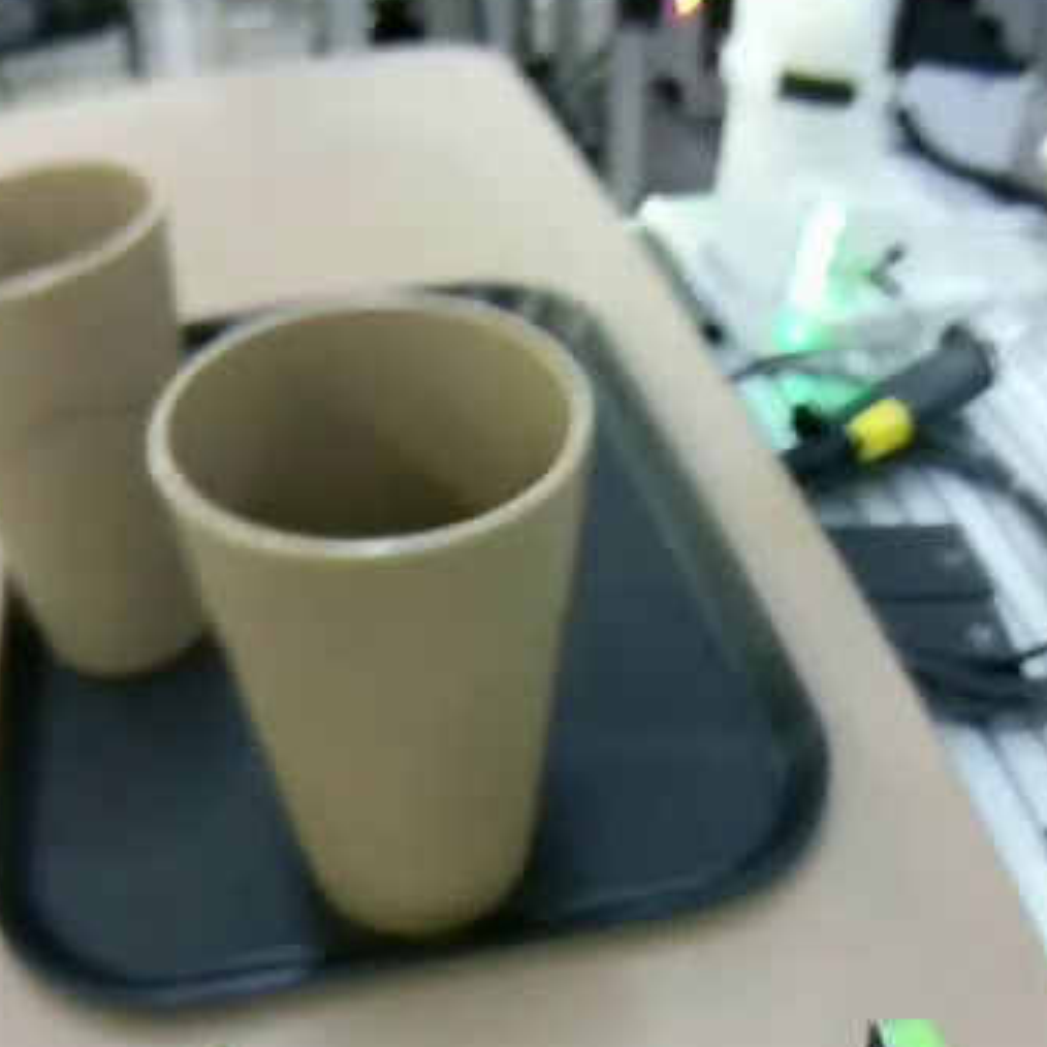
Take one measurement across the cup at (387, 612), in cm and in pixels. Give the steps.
True size ≈ 7.2 cm
Endpoints: (237, 672), (576, 537)
Apparent size = sqrt((576 - 237)^2 + (672 - 537)^2) = 365 px
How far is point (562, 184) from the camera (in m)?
0.617
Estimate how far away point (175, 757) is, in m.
0.354
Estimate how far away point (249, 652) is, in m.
0.217
